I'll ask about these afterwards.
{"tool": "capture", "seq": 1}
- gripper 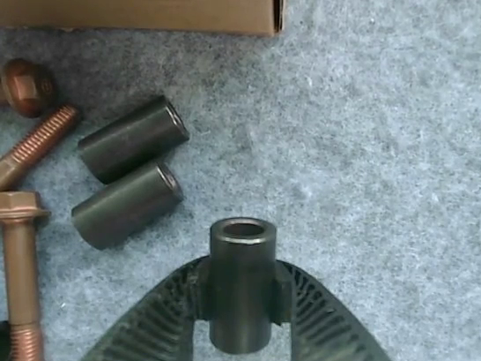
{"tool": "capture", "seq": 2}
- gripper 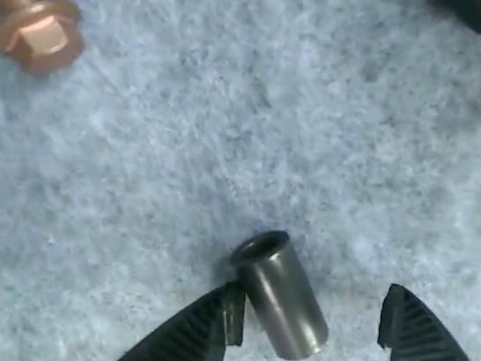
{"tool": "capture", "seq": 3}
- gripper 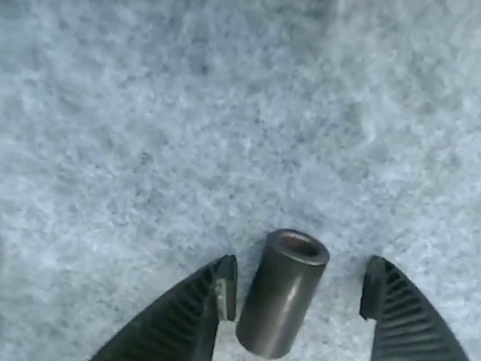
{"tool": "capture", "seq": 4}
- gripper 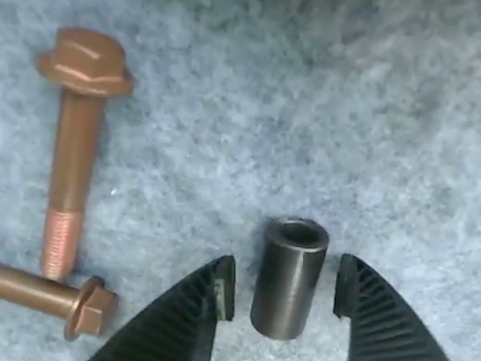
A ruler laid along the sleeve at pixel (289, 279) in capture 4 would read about 35 millimetres.
